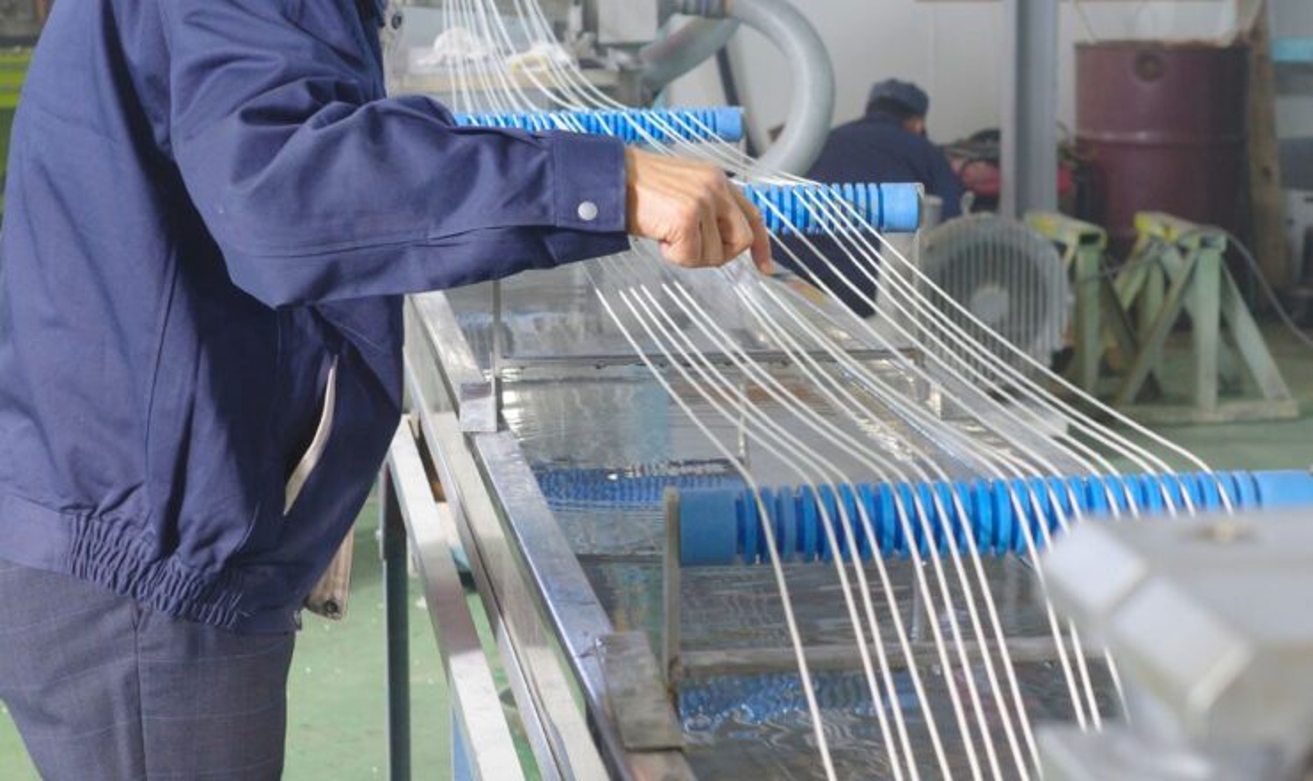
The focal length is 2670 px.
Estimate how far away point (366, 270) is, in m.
3.726
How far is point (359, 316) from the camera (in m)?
3.984
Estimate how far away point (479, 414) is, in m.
4.306
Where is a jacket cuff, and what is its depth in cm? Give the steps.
Position in the image: (588, 183)
Edges: (579, 134), (598, 231)
Span in the image = √((598 - 579)² + (231 - 134)²) = 99 px
Physical span ≈ 13.8 cm
Distance from the camera = focal length · physical span / span in the image = 2670 · 13.8 / 99 = 372.2 cm
